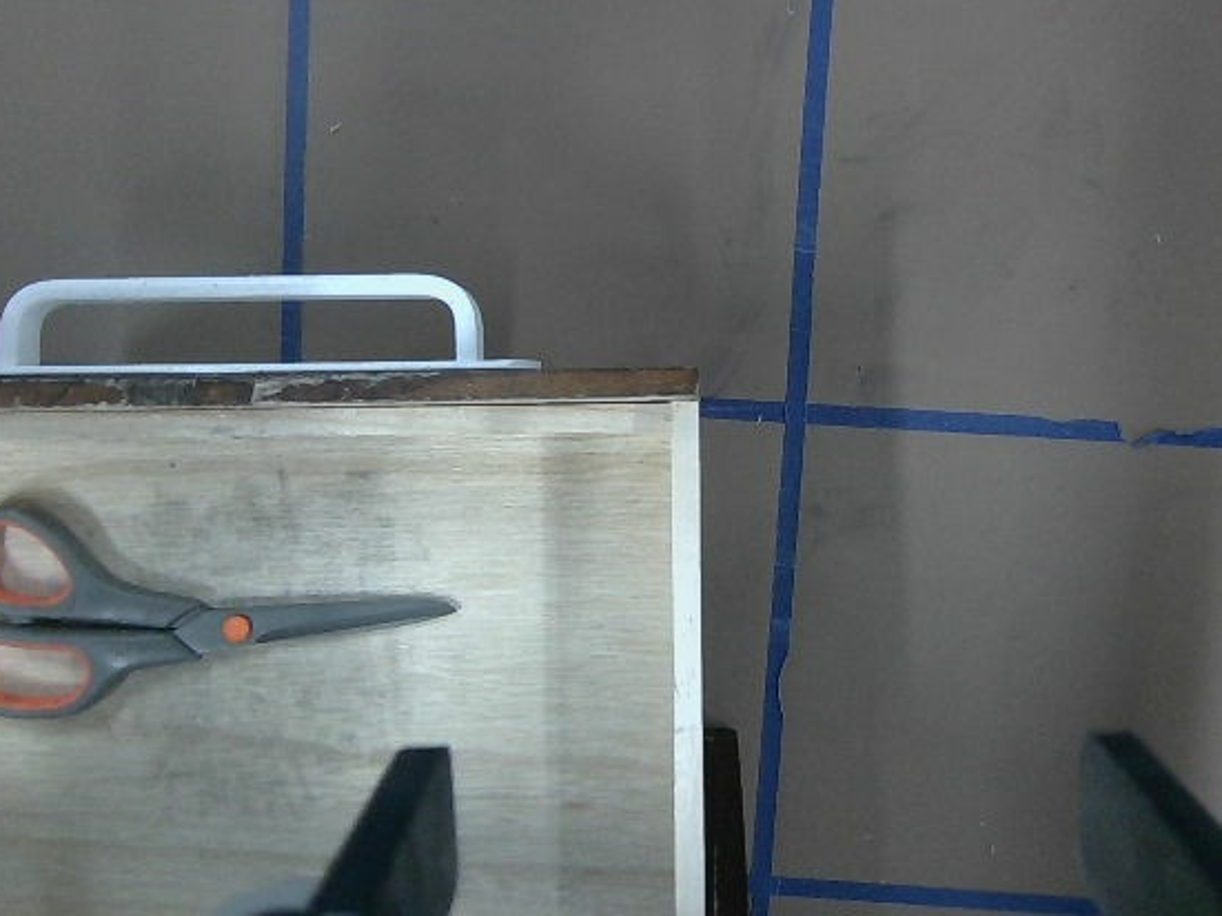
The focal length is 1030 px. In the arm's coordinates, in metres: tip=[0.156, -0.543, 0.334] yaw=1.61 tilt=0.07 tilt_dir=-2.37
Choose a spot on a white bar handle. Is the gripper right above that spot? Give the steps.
White bar handle: at (21, 327)
Where the gripper would land: (742, 473)
Gap right in the picture ≈ -0.255 m
Gap up in the picture ≈ 0.075 m
Picture right, in the arm's axes = (cos(yaw), sin(yaw)) = (cos(1.61), sin(1.61)) = (-0.039, 0.999)
Picture up, in the arm's axes = (-sin(yaw), cos(yaw)) = (-0.999, -0.039)
Move = gap right * picture right + gap up * picture up = -0.255 * (-0.039, 0.999) + 0.075 * (-0.999, -0.039) = (-0.065, -0.258) m
Target = tip + move = (0.156, -0.543) + (-0.065, -0.258) = (0.091, -0.801) m
Distance to move = sqrt((-0.065)^2 + (-0.258)^2) = 0.266 m
Lined up (within 0.02 m)? 0.266 >= 0.02, so no
